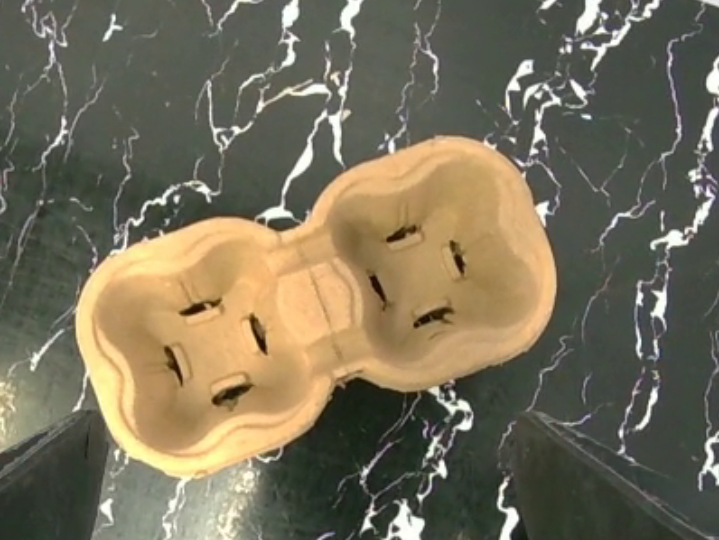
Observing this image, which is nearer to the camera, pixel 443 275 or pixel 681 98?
pixel 443 275

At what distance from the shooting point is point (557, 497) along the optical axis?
0.120 meters

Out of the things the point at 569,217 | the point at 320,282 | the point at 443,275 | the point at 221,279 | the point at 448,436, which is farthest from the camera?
the point at 569,217

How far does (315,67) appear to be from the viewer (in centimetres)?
41.3

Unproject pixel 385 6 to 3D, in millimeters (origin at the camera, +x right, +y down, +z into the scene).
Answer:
(14, -151, 423)

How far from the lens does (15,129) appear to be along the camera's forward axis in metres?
0.389

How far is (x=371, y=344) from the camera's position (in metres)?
0.320

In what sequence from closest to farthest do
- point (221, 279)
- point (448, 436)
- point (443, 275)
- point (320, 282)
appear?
point (320, 282) → point (221, 279) → point (443, 275) → point (448, 436)

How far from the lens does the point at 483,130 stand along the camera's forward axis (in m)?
0.418

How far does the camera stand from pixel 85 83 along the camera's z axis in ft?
1.303

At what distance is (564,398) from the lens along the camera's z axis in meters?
0.399

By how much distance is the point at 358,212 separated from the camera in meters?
0.339

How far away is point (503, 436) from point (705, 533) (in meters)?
0.318

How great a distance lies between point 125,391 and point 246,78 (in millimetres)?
196

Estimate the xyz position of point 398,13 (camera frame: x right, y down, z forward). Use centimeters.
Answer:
(2.2, -14.6, 42.3)

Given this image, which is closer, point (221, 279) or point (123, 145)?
point (221, 279)

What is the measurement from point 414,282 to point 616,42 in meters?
0.199

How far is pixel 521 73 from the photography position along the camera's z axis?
0.426 m

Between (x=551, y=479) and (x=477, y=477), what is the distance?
0.276 metres

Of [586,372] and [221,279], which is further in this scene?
[586,372]

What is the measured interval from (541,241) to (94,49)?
0.873ft

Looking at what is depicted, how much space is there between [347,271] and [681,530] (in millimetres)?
243

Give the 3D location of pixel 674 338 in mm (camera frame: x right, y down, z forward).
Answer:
(179, 40, 411)
